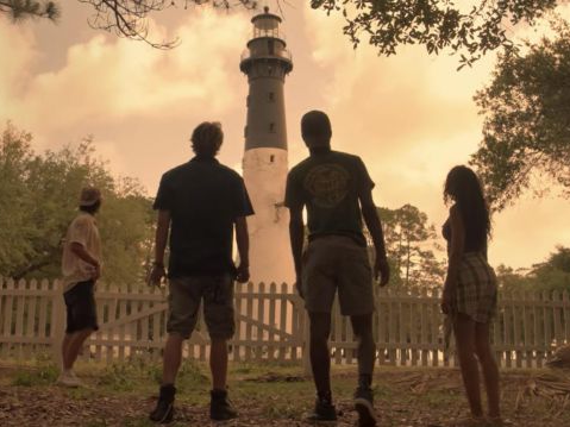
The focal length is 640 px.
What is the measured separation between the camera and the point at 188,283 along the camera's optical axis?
4.27m

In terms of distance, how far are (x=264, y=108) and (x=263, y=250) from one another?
629 centimetres

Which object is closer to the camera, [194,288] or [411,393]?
[194,288]

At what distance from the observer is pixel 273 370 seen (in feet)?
32.2

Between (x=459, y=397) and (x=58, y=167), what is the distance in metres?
27.3

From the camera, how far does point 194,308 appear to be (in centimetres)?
432

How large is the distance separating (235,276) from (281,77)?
25.4 metres

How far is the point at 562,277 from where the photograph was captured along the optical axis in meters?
40.2

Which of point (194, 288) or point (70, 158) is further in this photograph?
point (70, 158)

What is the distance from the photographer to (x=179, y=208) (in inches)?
172

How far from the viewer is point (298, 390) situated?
714cm

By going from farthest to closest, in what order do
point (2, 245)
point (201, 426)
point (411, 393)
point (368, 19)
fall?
point (2, 245)
point (368, 19)
point (411, 393)
point (201, 426)

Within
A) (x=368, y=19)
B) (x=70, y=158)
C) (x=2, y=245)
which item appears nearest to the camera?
(x=368, y=19)

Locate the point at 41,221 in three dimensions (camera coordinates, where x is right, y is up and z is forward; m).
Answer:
(-10.94, -0.37, 28.28)

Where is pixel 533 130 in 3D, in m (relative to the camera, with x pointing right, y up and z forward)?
(5.50, 1.85, 14.43)

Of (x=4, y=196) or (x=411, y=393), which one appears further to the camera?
(x=4, y=196)

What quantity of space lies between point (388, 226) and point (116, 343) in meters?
31.5

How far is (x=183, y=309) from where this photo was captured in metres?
4.26

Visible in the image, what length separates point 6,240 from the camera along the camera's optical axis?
928 inches

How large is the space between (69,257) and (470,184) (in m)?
3.83

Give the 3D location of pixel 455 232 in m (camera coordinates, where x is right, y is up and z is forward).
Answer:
(1.15, -0.13, 4.37)

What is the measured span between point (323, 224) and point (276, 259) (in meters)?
20.8

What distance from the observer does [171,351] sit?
4.20m
